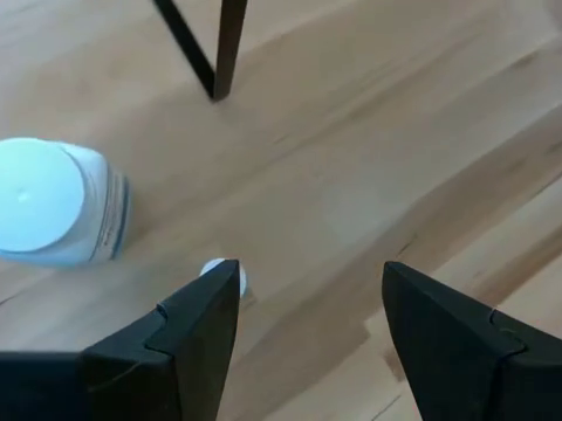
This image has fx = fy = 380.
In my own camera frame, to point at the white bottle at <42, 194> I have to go up.
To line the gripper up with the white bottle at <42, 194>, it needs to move 9 centimeters to the left.
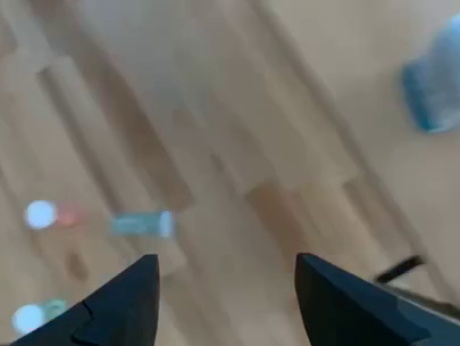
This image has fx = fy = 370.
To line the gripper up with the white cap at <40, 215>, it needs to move 16 centimeters to the left.
